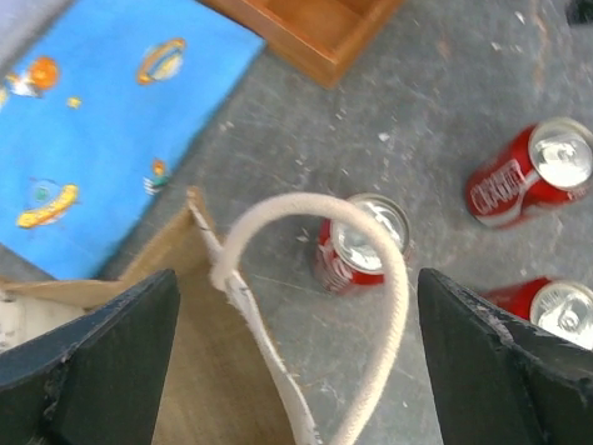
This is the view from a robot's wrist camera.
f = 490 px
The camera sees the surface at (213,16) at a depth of 468 millimetres.
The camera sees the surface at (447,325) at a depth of 117 millimetres.
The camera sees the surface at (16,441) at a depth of 66 millimetres.
